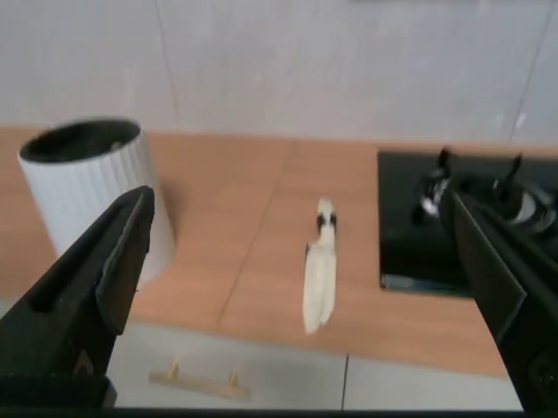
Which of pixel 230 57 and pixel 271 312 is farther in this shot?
pixel 230 57

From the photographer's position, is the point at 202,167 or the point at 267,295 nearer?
the point at 267,295

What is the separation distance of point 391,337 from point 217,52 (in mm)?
692

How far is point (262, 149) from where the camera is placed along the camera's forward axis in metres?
0.856

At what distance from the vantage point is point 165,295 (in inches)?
19.98

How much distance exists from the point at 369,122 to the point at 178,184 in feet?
1.485

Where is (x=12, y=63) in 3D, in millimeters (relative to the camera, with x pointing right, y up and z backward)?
(-685, 375, -961)

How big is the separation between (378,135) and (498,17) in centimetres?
31.3

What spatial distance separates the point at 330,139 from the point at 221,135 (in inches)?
10.44

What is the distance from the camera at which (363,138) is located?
2.919 feet

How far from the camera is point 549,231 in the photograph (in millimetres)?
591

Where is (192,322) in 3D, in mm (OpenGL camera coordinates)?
(-107, -140, -471)

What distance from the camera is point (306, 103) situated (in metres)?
0.879

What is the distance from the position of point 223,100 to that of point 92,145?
0.470 meters

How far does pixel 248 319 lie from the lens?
0.474 meters

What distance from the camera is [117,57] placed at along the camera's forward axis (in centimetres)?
89.6

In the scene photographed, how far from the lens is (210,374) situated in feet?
1.773

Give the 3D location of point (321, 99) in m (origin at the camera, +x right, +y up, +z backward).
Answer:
(0.096, 0.250, -0.869)

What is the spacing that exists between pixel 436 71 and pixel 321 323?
0.607 m

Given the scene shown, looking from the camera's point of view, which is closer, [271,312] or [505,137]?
[271,312]

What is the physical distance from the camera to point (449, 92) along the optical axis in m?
0.814
